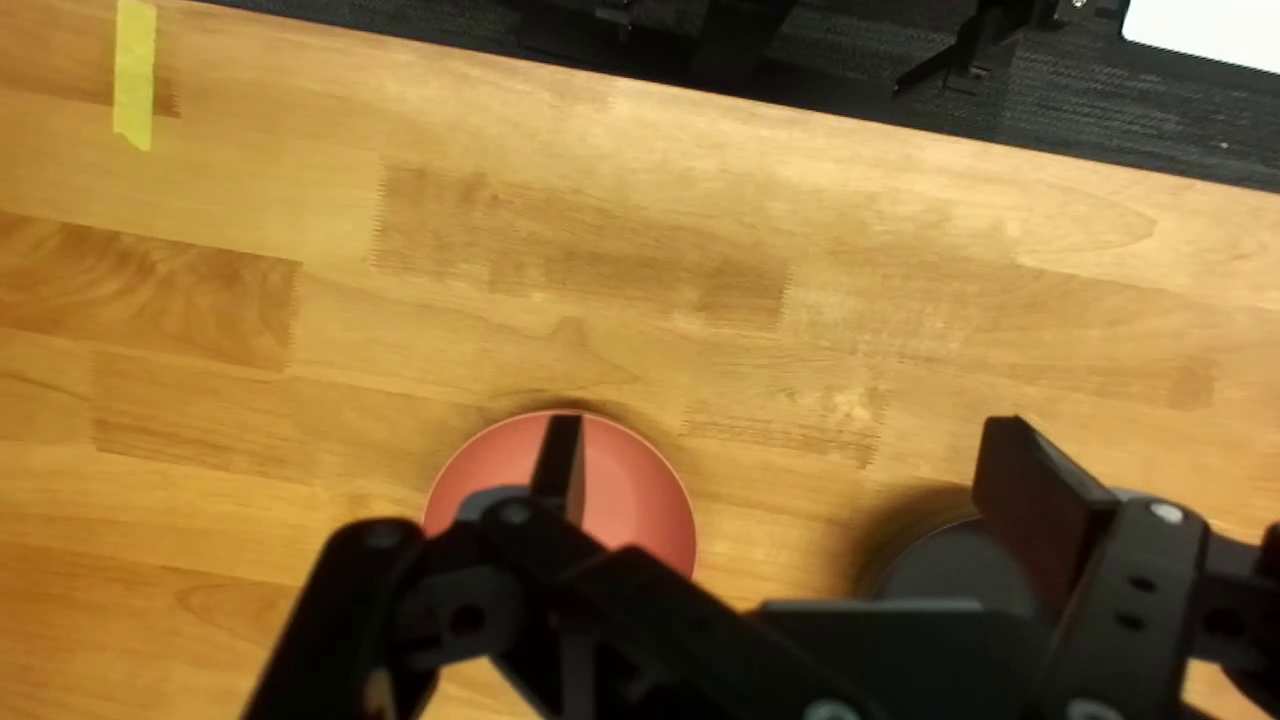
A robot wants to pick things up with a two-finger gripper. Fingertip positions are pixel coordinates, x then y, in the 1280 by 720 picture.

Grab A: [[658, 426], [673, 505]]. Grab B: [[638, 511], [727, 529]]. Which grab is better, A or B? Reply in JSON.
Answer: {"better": "B", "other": "finger_hits_object"}

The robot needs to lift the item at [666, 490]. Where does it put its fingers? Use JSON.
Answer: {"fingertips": [[650, 422], [702, 545]]}

